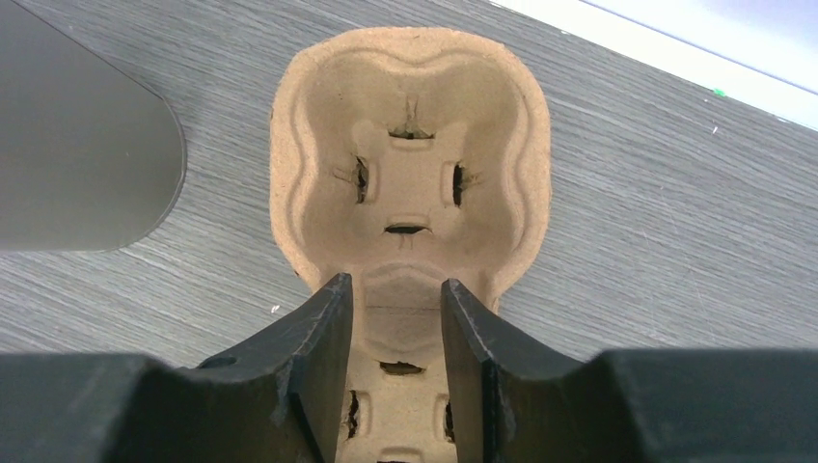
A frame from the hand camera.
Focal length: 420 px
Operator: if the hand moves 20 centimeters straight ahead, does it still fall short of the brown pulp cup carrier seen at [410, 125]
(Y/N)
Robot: N
